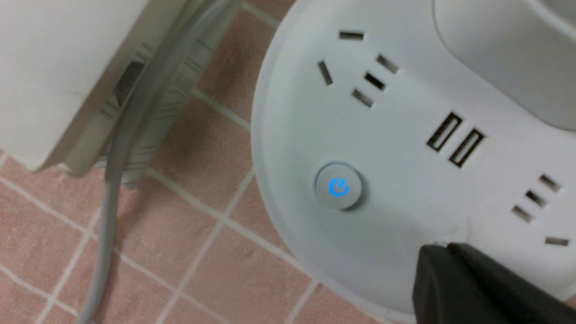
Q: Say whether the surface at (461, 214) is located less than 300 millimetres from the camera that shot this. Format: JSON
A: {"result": true}
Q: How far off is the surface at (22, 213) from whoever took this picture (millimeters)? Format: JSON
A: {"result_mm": 187}
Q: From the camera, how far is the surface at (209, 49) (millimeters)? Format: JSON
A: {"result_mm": 165}
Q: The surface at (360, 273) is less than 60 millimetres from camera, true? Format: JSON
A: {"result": false}
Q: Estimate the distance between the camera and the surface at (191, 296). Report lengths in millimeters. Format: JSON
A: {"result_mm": 184}
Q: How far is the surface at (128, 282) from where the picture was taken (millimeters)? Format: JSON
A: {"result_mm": 186}
